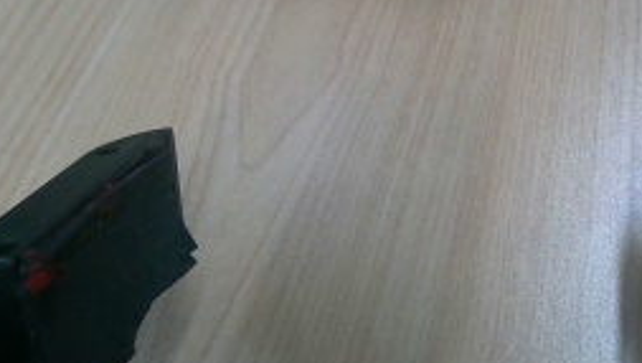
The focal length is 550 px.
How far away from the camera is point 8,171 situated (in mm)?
141

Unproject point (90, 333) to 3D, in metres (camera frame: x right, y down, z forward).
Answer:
(-0.028, 0.019, 0.073)

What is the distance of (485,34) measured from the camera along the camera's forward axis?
127mm

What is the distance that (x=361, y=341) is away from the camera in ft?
0.346

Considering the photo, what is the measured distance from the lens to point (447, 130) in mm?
119

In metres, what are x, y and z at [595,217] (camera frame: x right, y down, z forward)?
(0.054, 0.007, 0.104)

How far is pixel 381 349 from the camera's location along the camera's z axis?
10.4 cm

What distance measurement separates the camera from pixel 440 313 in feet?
0.341

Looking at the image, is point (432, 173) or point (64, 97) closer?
point (432, 173)

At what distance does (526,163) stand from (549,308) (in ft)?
0.098

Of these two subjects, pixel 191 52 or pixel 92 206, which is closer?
pixel 92 206

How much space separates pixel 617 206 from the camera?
0.341 ft

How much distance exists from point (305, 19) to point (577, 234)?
84 millimetres

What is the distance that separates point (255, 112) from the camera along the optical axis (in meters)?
0.132

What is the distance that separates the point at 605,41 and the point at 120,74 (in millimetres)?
120

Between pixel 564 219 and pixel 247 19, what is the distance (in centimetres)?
9.3

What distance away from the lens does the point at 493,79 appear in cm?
12.1

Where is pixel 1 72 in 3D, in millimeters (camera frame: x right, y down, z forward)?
(-85, -30, 156)

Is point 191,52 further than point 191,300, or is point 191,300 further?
point 191,52

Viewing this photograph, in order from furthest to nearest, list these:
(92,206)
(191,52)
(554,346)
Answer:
1. (191,52)
2. (554,346)
3. (92,206)

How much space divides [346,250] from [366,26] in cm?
5.7

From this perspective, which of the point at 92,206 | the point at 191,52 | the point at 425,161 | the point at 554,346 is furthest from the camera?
the point at 191,52

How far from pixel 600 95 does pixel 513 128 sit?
21 millimetres
